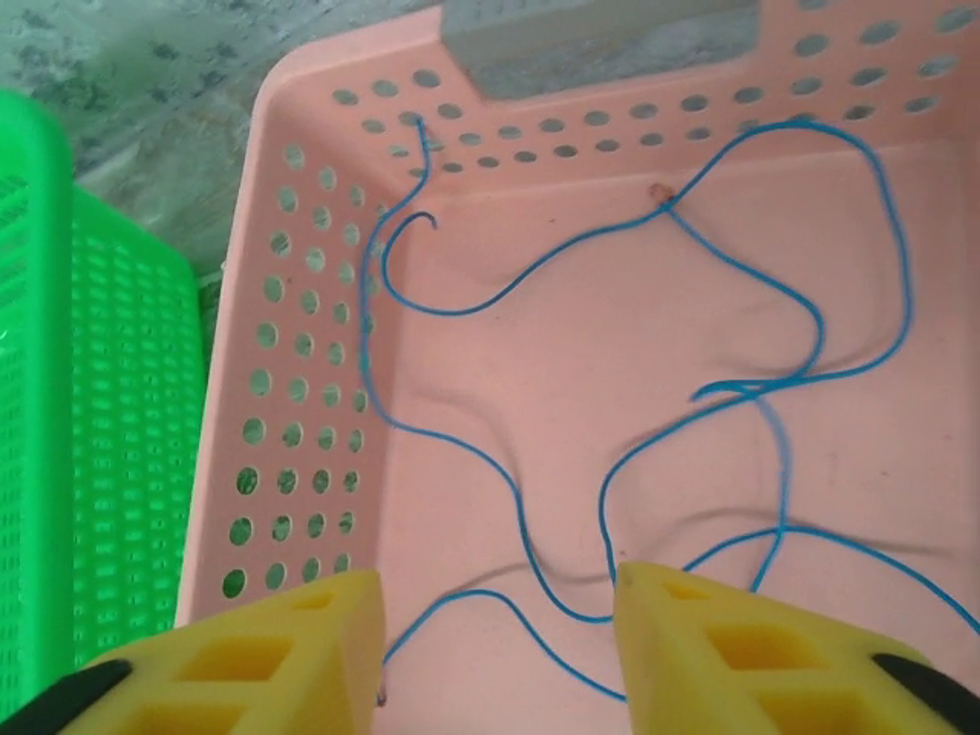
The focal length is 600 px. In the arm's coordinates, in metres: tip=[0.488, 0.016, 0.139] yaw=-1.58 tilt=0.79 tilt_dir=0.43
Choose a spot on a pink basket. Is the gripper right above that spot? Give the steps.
Pink basket: at (293, 307)
Where the gripper would land: (636, 554)
Gap right in the picture ≈ -0.093 m
Gap up in the picture ≈ 0.080 m
Picture right, in the arm's axes = (cos(yaw), sin(yaw)) = (cos(-1.58), sin(-1.58)) = (-0.009, -1.000)
Picture up, in the arm's axes = (-sin(yaw), cos(yaw)) = (1.000, -0.009)
Move = gap right × picture right + gap up × picture up = -0.093 × (-0.009, -1.000) + 0.080 × (1.000, -0.009) = (0.081, 0.092) m
New position = tip + move = (0.488, 0.016) + (0.081, 0.092) = (0.569, 0.108) m
Distance to move = √(0.081² + 0.092²) = 0.123 m
Lined up (within 0.02 m)? 0.123 ≥ 0.02, so no
